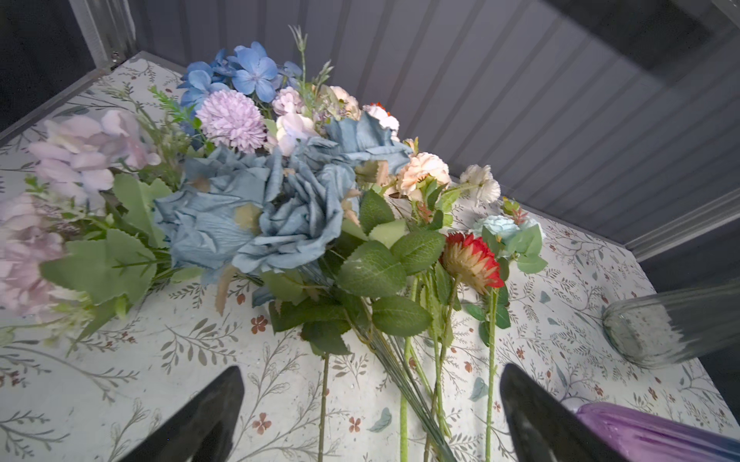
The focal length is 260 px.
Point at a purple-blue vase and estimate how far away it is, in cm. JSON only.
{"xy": [648, 438], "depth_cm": 26.5}
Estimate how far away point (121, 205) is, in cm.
18.5
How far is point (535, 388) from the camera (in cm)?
7.9
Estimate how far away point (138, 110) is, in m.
0.334
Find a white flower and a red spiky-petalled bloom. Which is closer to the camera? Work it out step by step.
White flower: pixel (476, 175), depth ≈ 47.9 cm
Red spiky-petalled bloom: pixel (468, 258), depth ≈ 34.1 cm
Comparison: 34.1 < 47.9
Closer: red spiky-petalled bloom
